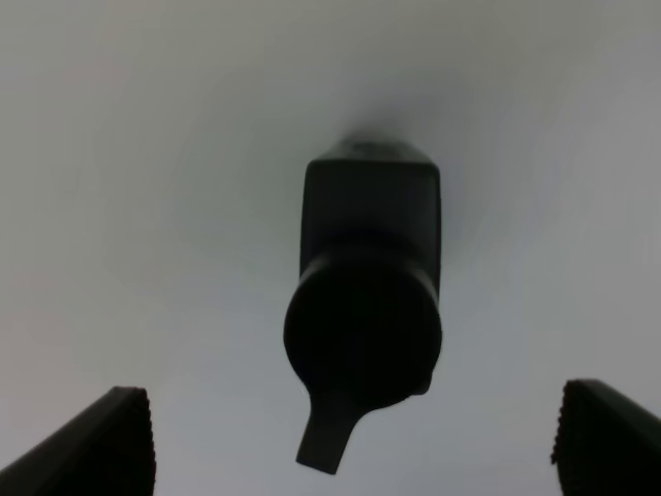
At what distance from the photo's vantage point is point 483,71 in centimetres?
24.9

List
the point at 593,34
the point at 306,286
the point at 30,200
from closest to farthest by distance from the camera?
the point at 306,286
the point at 593,34
the point at 30,200

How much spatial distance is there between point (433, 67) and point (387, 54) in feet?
0.062

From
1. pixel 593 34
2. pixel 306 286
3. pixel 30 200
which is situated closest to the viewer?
pixel 306 286

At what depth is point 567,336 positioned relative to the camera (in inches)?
10.73

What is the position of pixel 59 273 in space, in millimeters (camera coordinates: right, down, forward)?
(-123, 9, 282)

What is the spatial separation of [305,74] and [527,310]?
13.7 centimetres

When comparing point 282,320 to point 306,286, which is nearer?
point 306,286

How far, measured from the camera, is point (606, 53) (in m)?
0.244

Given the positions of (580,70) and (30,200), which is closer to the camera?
(580,70)

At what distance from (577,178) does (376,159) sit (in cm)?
12.9

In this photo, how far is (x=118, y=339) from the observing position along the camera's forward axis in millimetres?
288

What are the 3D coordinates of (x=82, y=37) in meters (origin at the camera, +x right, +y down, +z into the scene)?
(-0.103, -0.088, 0.258)

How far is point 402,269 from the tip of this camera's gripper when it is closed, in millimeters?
29

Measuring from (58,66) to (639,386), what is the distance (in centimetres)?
28.3

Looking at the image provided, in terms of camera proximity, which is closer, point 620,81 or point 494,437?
point 620,81

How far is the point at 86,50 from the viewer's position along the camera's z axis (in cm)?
25.9

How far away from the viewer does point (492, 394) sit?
282 millimetres

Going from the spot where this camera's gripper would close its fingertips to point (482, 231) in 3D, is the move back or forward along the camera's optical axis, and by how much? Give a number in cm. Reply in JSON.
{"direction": "forward", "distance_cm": 14.0}

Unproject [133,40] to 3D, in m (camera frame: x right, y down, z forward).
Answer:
(-0.082, -0.086, 0.256)

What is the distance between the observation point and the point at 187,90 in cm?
25.9

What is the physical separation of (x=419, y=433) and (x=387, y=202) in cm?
16.8

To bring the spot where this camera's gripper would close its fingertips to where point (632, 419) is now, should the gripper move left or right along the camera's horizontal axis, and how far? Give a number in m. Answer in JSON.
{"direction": "right", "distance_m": 0.044}

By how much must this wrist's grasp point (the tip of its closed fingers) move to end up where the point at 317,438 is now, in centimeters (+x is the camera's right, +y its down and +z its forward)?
(-0.7, 1.1, 1.4)

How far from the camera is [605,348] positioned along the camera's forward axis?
0.273 m

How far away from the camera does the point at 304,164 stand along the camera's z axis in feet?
0.862

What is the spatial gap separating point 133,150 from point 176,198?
1.04 inches
